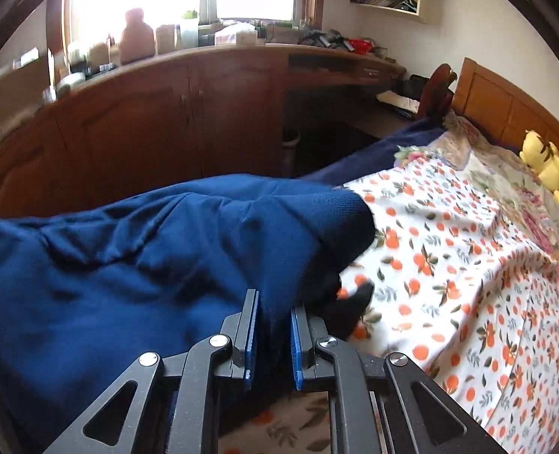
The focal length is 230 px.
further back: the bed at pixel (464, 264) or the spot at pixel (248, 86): The spot at pixel (248, 86).
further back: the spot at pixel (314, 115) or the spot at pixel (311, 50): The spot at pixel (314, 115).
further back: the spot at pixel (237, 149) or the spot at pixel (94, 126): The spot at pixel (237, 149).
